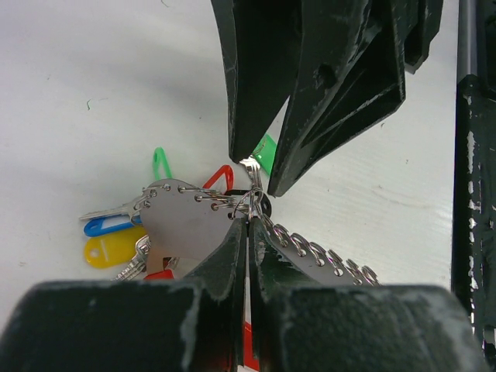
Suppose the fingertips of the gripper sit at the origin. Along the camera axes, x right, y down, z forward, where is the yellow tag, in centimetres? (-8.8, 2.2, 4.7)
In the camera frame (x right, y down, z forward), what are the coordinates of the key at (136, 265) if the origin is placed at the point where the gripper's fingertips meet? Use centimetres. (-7.2, 3.2, 4.5)
